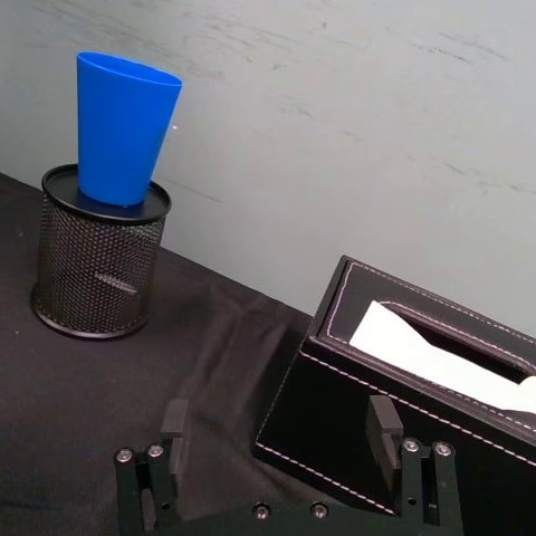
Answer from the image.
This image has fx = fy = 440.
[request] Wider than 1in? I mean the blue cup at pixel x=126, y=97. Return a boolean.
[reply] true
